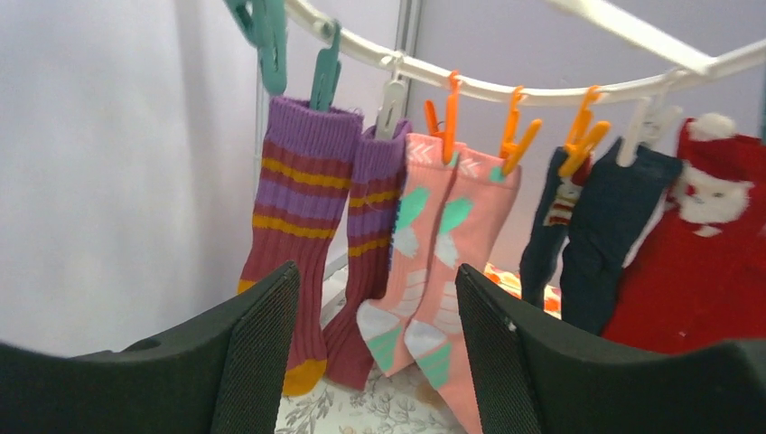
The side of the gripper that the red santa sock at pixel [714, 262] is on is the right.
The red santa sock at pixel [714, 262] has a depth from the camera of 0.288 m.
